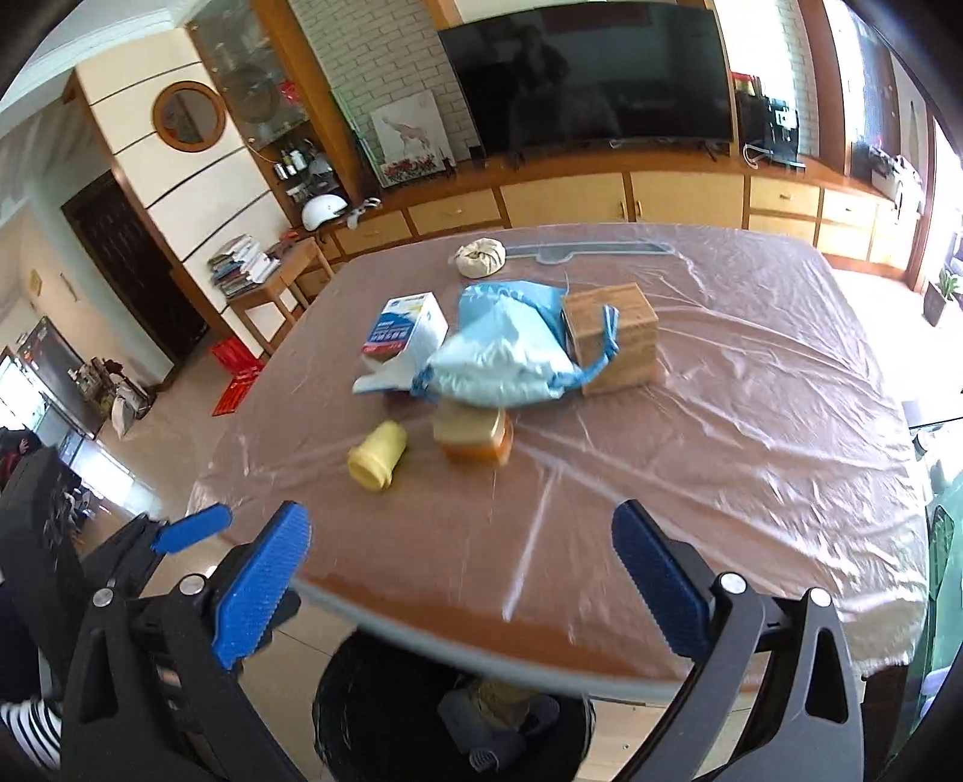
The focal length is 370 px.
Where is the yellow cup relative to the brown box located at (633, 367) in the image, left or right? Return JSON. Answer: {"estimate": "left"}
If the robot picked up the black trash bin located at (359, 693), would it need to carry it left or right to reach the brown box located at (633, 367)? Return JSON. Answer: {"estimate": "right"}
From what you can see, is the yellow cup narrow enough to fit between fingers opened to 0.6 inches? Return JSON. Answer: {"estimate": false}
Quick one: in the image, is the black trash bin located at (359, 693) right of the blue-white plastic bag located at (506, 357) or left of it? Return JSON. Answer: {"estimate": "left"}
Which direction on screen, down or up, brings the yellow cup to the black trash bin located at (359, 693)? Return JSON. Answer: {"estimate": "down"}
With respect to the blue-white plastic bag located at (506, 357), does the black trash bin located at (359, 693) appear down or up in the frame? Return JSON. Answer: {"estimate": "down"}
